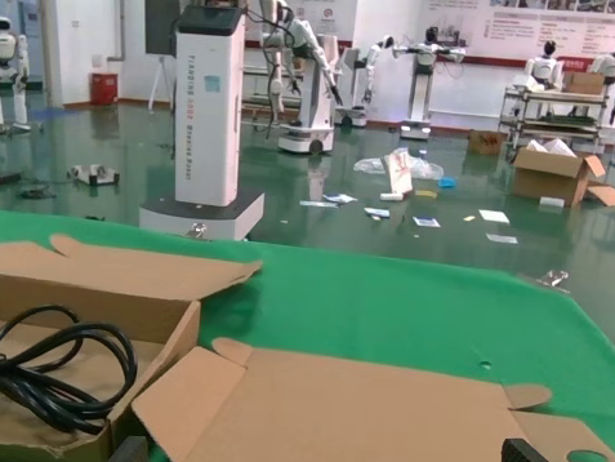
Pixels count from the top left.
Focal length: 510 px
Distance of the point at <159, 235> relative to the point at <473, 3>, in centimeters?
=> My estimate is 694.7 centimeters.
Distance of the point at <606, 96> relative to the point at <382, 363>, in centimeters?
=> My estimate is 698.5 centimeters.
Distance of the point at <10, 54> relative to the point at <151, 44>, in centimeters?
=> My estimate is 211.5 centimeters.
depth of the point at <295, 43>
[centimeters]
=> I'd say 510.0 centimeters.
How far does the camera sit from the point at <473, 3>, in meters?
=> The point at <473, 3> sits about 6.616 meters away.
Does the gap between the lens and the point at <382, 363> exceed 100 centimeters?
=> No.
